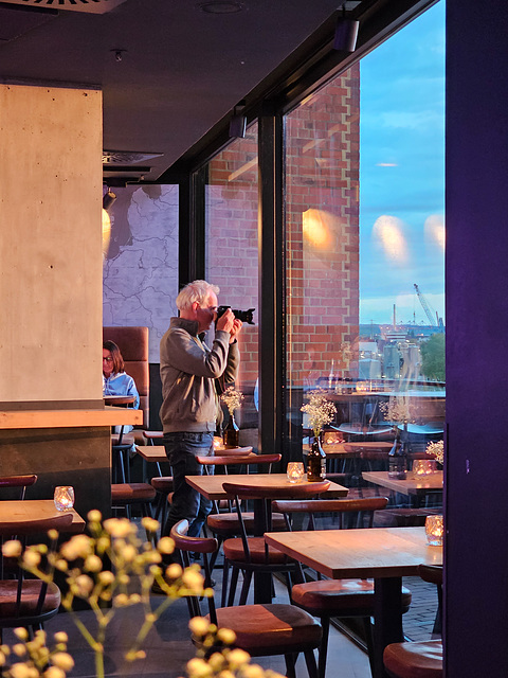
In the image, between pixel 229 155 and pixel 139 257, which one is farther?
pixel 139 257

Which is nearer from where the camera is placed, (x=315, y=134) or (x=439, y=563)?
(x=439, y=563)

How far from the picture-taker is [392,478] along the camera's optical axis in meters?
3.96

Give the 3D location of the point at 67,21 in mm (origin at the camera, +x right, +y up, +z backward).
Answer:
(-855, 1450, -3924)

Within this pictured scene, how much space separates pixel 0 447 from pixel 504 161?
3.74m

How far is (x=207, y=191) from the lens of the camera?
26.1ft

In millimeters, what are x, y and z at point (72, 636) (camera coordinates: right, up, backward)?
(-911, -1490, -4305)

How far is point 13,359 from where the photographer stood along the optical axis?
15.9ft

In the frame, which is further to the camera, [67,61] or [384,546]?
[67,61]

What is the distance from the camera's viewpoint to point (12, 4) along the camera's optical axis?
3.60m

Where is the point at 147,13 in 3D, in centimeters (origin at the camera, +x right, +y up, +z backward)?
(-47, 145, -382)

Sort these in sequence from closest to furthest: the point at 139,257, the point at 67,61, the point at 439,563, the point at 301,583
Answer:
the point at 439,563, the point at 301,583, the point at 67,61, the point at 139,257

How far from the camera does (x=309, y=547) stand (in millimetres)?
2801

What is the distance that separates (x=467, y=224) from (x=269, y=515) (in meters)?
2.94

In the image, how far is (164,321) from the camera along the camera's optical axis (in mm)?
8656

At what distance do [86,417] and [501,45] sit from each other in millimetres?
3640

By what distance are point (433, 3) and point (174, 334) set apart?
226 cm

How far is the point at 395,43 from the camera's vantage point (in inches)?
164

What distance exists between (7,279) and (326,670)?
2691 mm

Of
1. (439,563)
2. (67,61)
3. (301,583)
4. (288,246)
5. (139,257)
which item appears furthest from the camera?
(139,257)

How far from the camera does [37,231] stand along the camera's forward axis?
16.1 feet

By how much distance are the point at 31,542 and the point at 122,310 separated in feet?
13.5

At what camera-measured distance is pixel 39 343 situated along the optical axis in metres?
4.90
